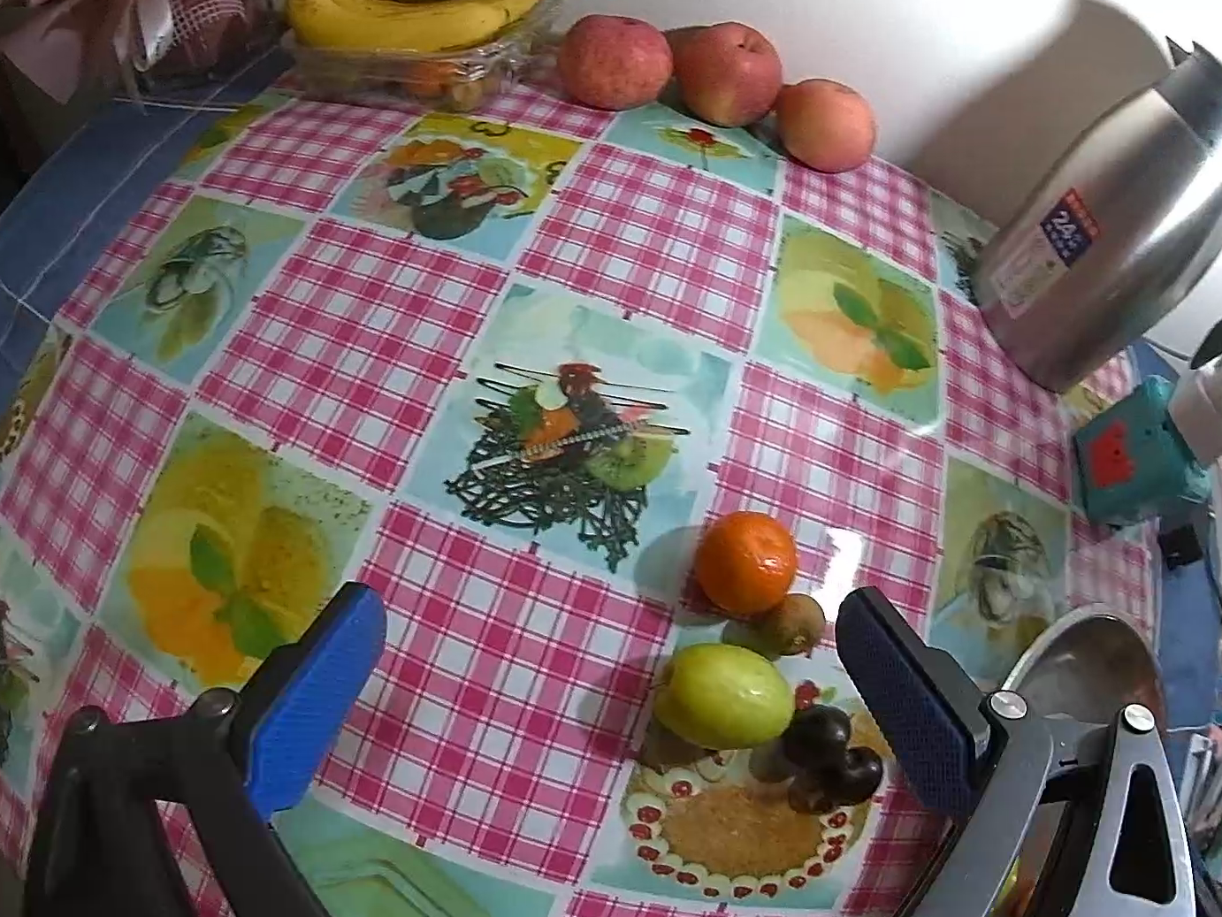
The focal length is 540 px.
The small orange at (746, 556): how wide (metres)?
0.038m.
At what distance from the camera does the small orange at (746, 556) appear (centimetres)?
18.4cm.
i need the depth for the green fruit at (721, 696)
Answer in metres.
0.160m.
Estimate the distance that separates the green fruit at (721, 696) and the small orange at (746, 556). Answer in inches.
2.0in.
